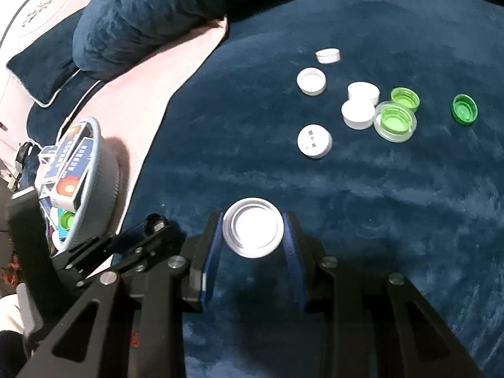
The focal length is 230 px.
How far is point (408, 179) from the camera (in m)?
0.149
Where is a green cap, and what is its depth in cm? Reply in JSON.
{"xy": [404, 96], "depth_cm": 17.6}
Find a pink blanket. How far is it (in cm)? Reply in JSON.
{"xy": [128, 108], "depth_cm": 39.3}
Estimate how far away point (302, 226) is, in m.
0.170
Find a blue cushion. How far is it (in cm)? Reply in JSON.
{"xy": [136, 26], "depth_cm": 40.3}
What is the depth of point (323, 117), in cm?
20.4
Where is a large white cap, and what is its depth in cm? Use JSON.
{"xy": [315, 141], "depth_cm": 18.6}
